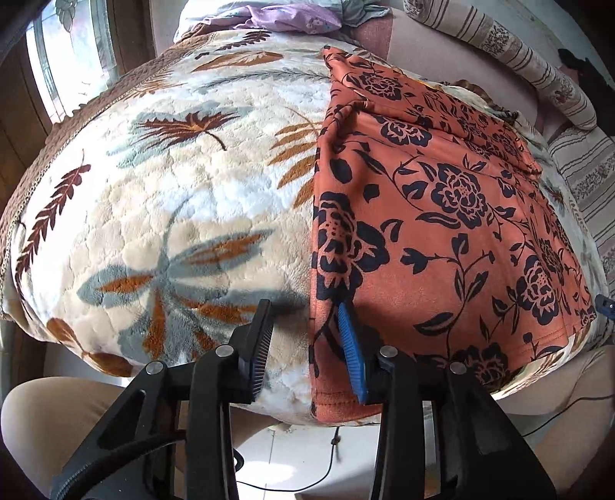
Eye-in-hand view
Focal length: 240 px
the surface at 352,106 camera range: 9 inches
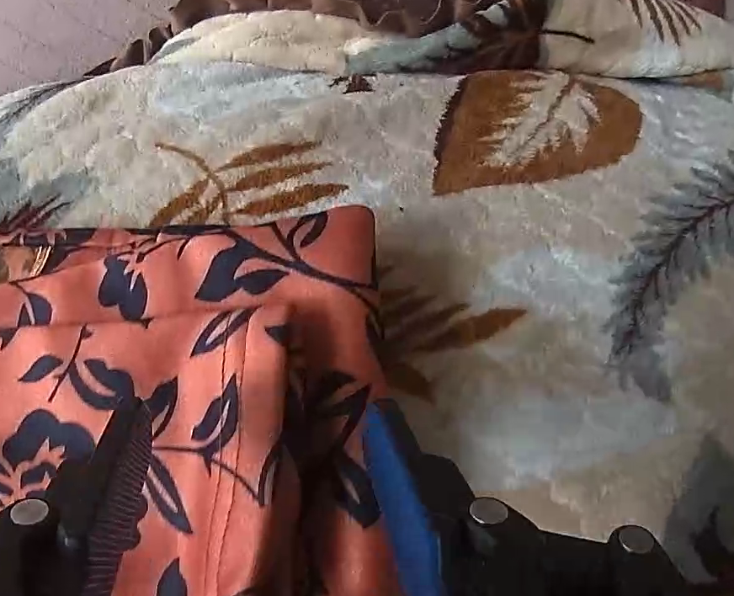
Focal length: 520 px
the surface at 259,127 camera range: 10 inches
